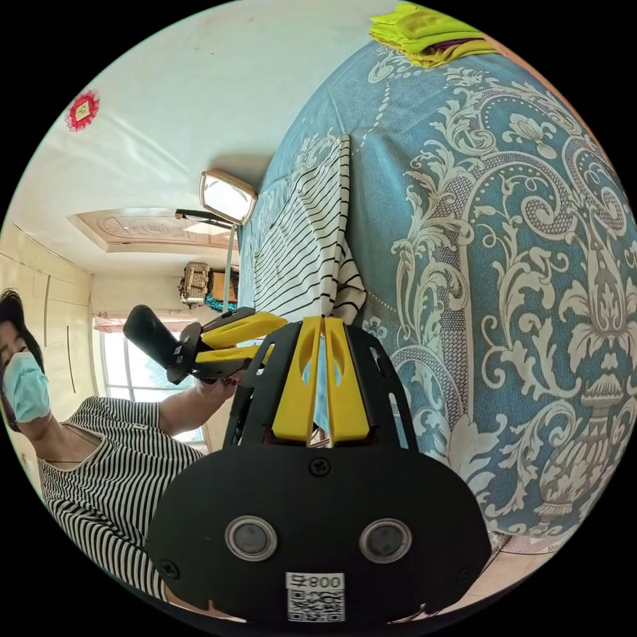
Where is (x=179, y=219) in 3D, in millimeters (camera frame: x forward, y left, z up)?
(1485, 1548, 1129)

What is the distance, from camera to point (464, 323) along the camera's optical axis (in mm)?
148

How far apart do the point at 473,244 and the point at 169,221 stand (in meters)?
2.792

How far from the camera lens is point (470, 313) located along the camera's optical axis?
144 mm

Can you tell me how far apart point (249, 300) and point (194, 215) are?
1.337 meters

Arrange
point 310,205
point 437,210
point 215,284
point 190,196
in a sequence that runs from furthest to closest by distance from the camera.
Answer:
1. point 215,284
2. point 190,196
3. point 310,205
4. point 437,210

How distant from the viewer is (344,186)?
301mm

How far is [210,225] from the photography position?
1.956 metres

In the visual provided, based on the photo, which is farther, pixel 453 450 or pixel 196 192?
pixel 196 192

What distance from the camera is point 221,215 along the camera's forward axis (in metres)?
1.411

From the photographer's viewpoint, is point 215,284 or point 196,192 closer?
point 196,192

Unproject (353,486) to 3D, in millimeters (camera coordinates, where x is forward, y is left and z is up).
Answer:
(40, -9, -46)

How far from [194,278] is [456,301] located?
12.102ft

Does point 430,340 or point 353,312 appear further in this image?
point 353,312

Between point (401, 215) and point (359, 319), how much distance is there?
16.8 cm

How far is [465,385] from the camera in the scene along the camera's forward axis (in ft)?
0.465

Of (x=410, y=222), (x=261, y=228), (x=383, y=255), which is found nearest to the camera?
(x=410, y=222)

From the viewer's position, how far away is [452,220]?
155 mm

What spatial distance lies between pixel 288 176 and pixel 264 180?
60.4 cm

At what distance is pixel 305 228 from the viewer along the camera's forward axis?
44.0 cm

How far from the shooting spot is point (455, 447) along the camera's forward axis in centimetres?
13.5

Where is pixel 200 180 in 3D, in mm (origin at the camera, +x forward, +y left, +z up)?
(958, 901, 1054)

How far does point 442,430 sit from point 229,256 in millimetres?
1883
